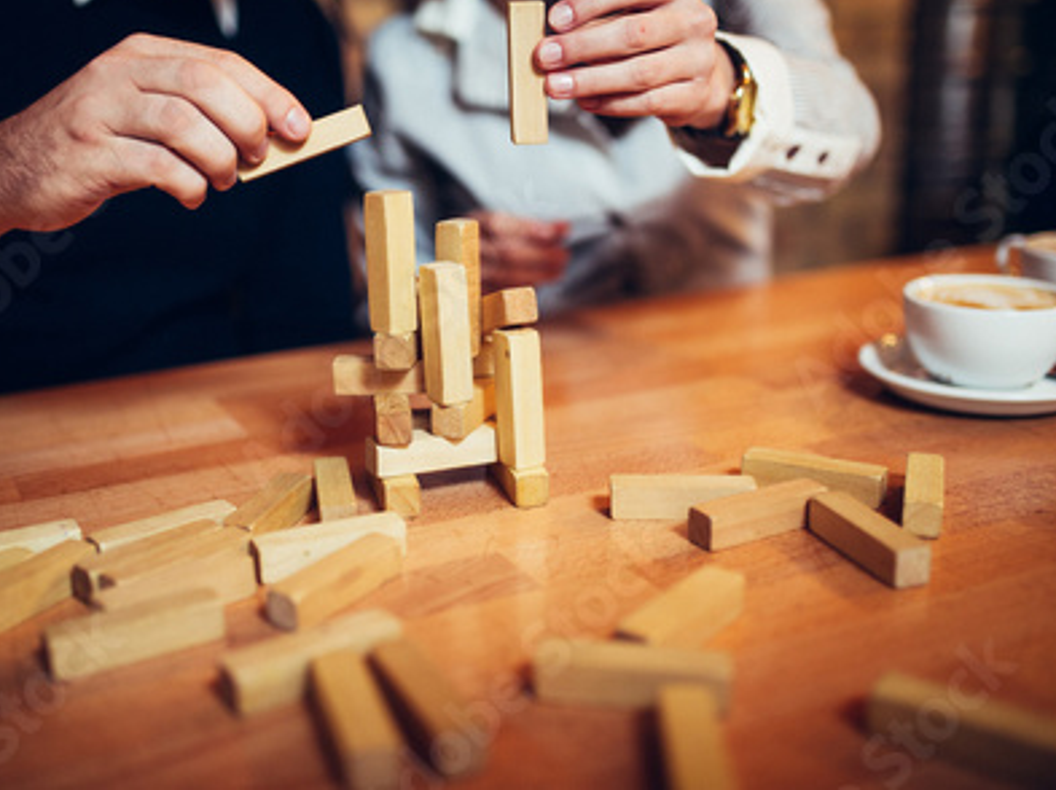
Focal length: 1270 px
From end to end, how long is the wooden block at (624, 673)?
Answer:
0.073 m
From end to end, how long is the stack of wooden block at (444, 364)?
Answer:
0.161 m
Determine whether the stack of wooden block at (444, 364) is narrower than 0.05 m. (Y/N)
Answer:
N
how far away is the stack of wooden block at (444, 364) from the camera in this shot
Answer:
0.588 m
